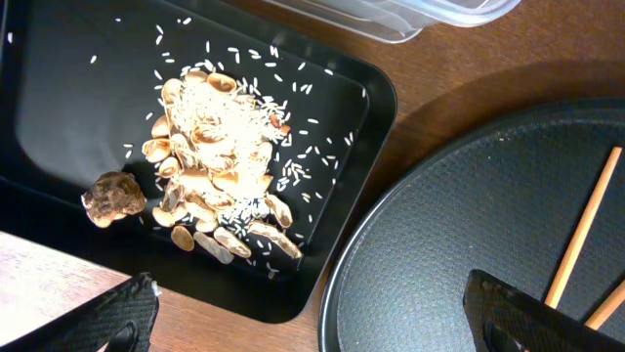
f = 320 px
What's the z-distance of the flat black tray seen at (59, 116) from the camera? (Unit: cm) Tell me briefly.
It's about 23.1 cm away.
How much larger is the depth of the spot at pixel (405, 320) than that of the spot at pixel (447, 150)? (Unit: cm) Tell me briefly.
Approximately 4.7 cm.
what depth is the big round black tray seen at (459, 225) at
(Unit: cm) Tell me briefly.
24.6 cm.
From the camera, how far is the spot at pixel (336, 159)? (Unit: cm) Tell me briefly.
Around 23.5 cm.
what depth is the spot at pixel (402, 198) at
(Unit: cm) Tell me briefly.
About 23.8 cm.
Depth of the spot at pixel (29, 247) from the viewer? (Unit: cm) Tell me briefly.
It's 26.6 cm away.
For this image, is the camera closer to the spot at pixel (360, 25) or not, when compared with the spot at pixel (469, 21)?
Nope.
